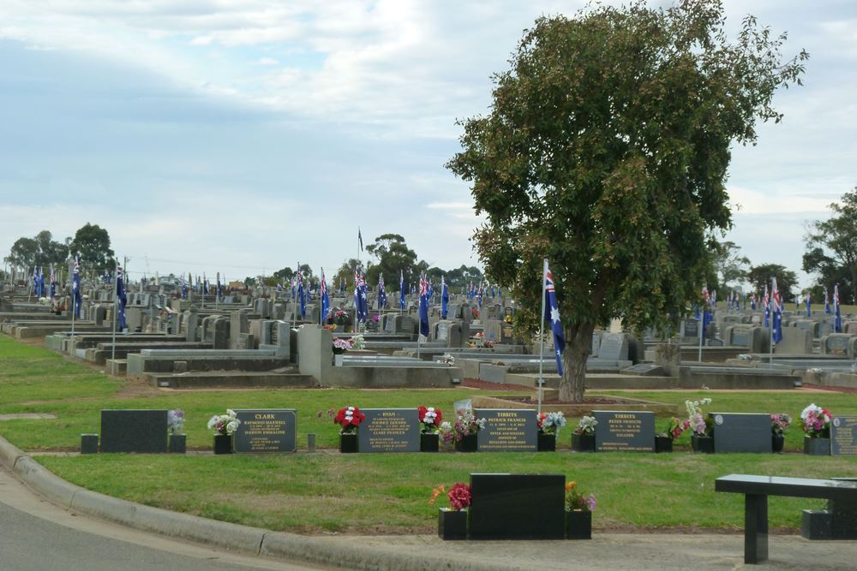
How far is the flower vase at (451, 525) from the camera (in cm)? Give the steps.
Edge pixels: (448, 508), (448, 540)
Actual span ~ 29.0 cm
Span in the image = 540 - 508 = 32 px
Focal length ~ 1070 px
Distance from the camera = focal length * actual span / span in the image = 1070 * 29.0 / 32 = 969.7 cm
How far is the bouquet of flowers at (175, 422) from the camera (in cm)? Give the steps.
Edge pixels: (176, 409), (176, 433)
Actual span ~ 33.0 cm
Span in the image = 433 - 409 = 24 px
Distance from the camera = focal length * actual span / span in the image = 1070 * 33.0 / 24 = 1471.2 cm
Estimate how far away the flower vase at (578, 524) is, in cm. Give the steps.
Edge pixels: (578, 509), (578, 539)
Actual span ~ 27.5 cm
Span in the image = 539 - 509 = 30 px
Distance from the camera = focal length * actual span / span in the image = 1070 * 27.5 / 30 = 980.8 cm
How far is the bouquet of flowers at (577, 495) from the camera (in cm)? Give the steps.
Edge pixels: (574, 480), (574, 511)
Actual span ~ 28.4 cm
Span in the image = 511 - 480 = 31 px
Distance from the camera = focal length * actual span / span in the image = 1070 * 28.4 / 31 = 980.3 cm
